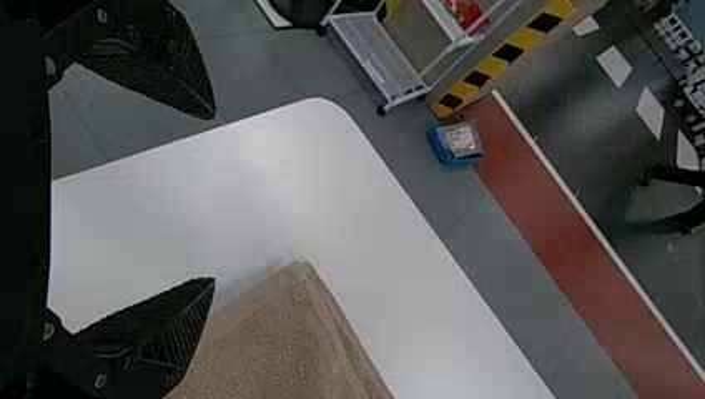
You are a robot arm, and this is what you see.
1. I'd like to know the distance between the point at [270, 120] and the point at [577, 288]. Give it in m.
2.33
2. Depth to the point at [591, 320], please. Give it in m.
2.02
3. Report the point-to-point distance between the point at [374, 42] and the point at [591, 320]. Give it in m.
1.96
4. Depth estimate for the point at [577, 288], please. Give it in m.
2.09
